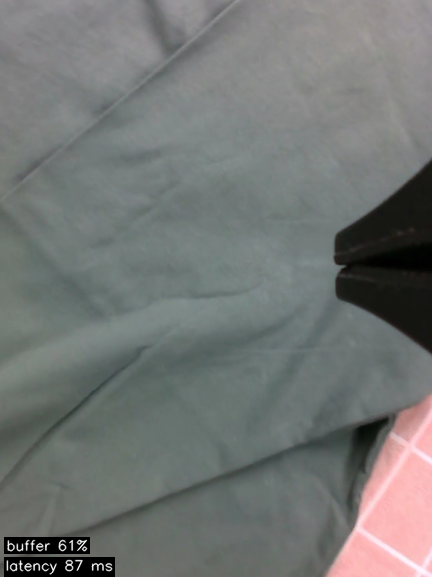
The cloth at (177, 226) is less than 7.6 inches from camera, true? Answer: no
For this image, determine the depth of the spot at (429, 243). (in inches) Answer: Its depth is about 3.2 inches.
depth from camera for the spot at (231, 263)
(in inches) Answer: Approximately 11.2 inches.
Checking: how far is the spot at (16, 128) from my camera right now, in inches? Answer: Maybe 10.8 inches.
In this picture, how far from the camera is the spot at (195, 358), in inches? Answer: The depth is 11.2 inches.
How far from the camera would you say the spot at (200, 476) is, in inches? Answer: 11.3 inches.
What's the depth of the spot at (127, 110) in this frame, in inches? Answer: 10.9 inches from the camera.
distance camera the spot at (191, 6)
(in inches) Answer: Estimated at 10.9 inches.
